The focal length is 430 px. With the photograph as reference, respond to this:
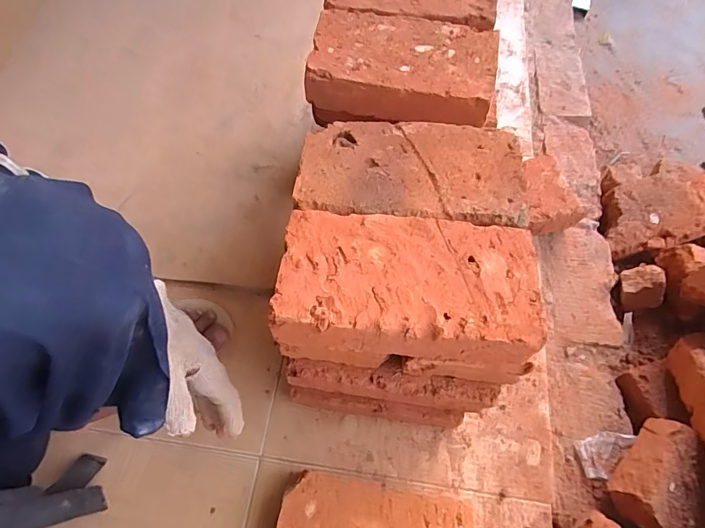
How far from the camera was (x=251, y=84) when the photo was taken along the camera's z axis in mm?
758

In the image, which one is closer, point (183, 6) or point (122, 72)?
point (122, 72)

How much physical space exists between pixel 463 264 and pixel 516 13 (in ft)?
2.535

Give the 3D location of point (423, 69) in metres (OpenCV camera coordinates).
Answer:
(0.072, -0.197, 0.438)

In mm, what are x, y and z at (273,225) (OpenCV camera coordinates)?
(-117, -57, 634)

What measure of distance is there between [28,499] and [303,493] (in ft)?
0.768

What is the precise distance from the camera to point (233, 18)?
2.714 ft

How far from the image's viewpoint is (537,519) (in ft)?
1.524

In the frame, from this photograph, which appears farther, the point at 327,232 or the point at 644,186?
the point at 644,186

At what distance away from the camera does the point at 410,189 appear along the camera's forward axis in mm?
364

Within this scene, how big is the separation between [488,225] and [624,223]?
0.417 metres

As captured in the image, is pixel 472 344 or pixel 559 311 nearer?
pixel 472 344

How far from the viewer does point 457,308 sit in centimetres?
30.9

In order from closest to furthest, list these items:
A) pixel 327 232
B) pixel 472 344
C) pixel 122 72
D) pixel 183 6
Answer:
pixel 472 344, pixel 327 232, pixel 122 72, pixel 183 6

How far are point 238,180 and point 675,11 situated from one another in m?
0.955

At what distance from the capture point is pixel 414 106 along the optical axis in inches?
17.35

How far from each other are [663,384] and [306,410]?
439 mm

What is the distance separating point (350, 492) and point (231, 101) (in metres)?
0.626

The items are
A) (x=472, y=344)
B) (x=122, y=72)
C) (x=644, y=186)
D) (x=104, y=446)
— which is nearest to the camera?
(x=472, y=344)

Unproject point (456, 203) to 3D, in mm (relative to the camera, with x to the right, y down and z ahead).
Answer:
(86, -50, 356)

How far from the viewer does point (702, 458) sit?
0.441m

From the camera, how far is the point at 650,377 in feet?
1.762

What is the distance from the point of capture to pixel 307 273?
1.059 feet
